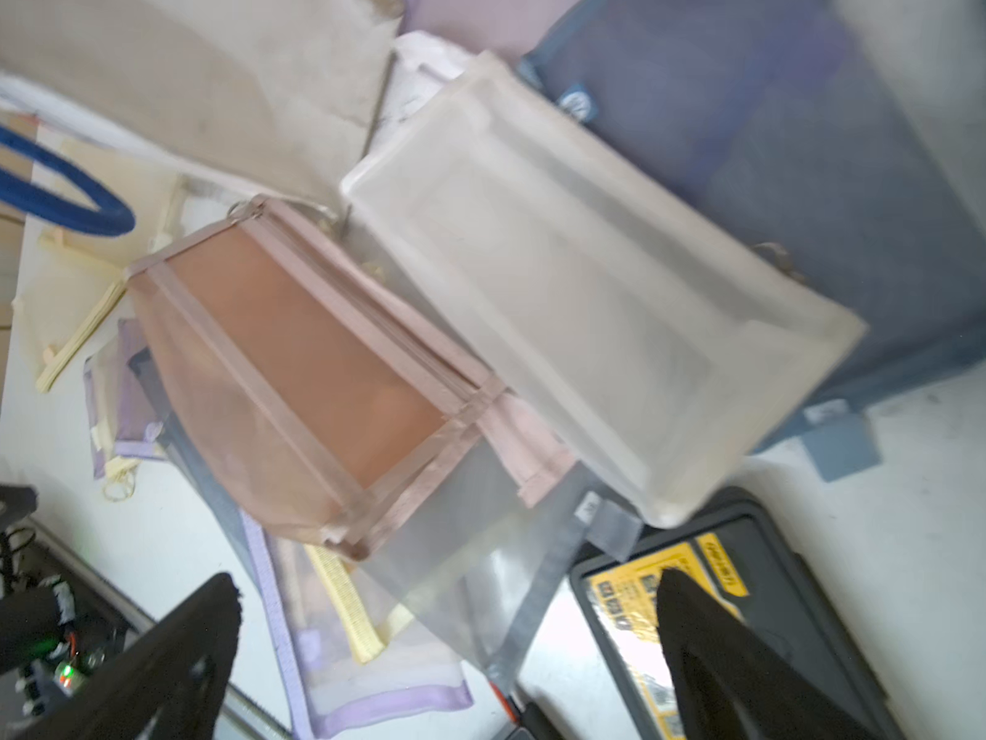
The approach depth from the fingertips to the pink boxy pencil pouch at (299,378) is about 13 cm.
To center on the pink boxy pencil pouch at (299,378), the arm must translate left.
